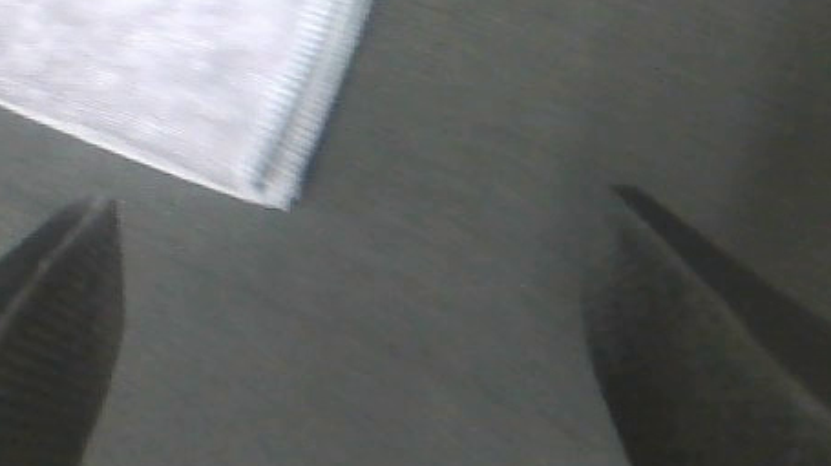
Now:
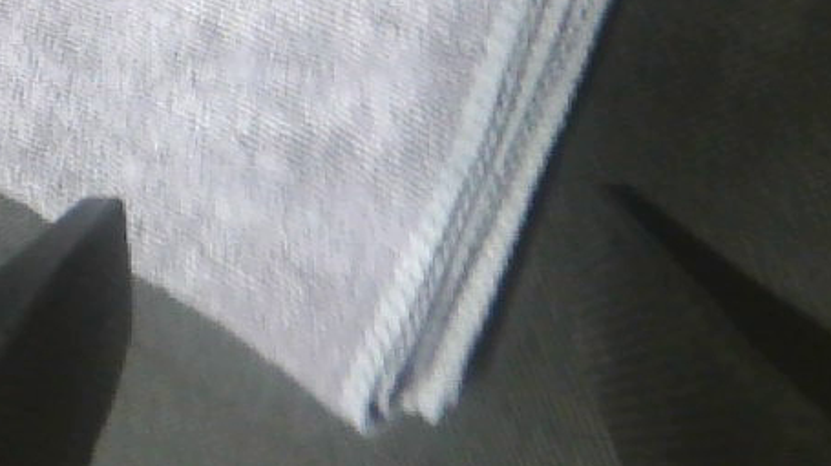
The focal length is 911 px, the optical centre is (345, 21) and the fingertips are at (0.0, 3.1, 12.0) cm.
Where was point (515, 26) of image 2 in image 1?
out of view
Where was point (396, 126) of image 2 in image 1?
[269, 38]
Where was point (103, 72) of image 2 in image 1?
[95, 25]
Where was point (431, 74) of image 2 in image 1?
[287, 10]
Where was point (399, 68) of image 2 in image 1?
[271, 10]
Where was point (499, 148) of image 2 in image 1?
[320, 45]
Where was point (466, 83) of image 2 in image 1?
[300, 12]
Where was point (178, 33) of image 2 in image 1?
[148, 1]
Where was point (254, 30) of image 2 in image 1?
out of view
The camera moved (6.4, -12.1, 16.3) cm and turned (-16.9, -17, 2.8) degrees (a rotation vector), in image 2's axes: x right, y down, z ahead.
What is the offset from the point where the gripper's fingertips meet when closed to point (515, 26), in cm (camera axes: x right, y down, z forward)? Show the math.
Same point in image 1: out of view, so can't triangulate
Estimated depth ≈ 16.5 cm
Right of the camera = (x − centre x) × depth / focal length = (515 − 345) × 16.5 / 911 = 3.1 cm
Down from the camera = (y − centre y) × depth / focal length = (26 − 21) × 16.5 / 911 = 0.1 cm
Offset = (right, down, depth) − fingertips = (3.1, 0.1, 16.5) − (0.0, 3.1, 12.0) = (3.1, -3.0, 4.5) cm
Between the fingers? no
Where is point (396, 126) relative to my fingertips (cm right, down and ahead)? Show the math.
Same point in image 1: (269, 38)
Lens distortion: small
With the camera's turn undone = (269, 38) rotated by (16.9, 17, -2.8) degrees = (541, -245)
Disparity in y = -245 − 126 = -371 px
Pixels from centre = -245 − 21 = -266 px
Depth = (focal length × move down − pixels from centre × move ahead) / disparity = (911 × (-12.1) − (-266) × 16.3) / (-371) = (-11023.1 − (-4335.8)) / (-371) = -6687.3 / (-371) = 18.0 cm
Right of the camera = (x − centre x) × depth / focal length = (396 − 345) × 18.0 / 911 = 1.0 cm
Down from the camera = (y − centre y) × depth / focal length = (126 − 21) × 18.0 / 911 = 2.1 cm
Offset = (right, down, depth) − fingertips = (1.0, 2.1, 18.0) − (0.0, 3.1, 12.0) = (1.0, -1.0, 6.0) cm
Between the fingers? no
